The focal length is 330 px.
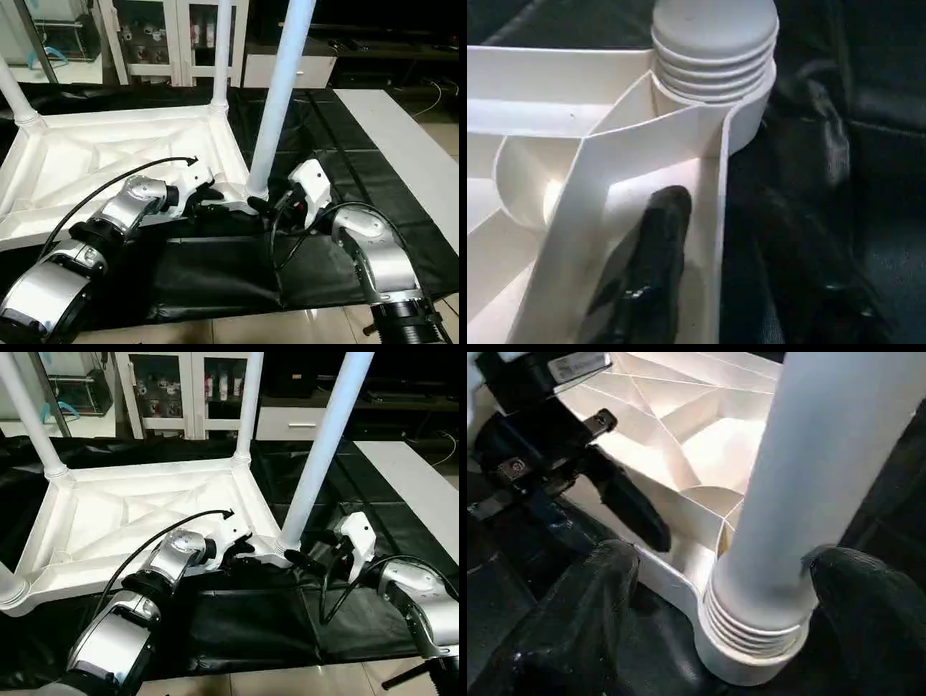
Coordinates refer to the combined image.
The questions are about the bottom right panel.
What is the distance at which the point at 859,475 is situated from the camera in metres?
0.093

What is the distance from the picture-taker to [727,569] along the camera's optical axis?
5.31 inches

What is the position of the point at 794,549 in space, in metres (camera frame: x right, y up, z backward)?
(0.033, -0.009, -0.109)

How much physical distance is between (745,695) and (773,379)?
0.400m

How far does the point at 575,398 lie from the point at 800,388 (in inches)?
11.62

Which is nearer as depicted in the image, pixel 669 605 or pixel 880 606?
pixel 880 606

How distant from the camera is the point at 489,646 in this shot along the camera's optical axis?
0.164 metres

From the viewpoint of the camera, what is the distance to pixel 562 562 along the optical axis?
0.678 feet

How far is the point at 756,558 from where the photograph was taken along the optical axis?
0.118 meters

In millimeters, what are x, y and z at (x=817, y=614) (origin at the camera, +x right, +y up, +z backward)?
(72, -54, -192)

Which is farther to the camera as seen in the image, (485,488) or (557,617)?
(485,488)

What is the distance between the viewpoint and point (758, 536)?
0.114 meters

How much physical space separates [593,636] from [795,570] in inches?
2.89

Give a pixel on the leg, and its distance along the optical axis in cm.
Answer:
(835, 455), 8.8 cm

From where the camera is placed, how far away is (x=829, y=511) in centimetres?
10.0

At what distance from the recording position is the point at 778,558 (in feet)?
0.371

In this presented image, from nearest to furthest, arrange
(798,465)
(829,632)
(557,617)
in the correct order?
(557,617)
(798,465)
(829,632)

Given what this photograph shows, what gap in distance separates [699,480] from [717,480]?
16 millimetres
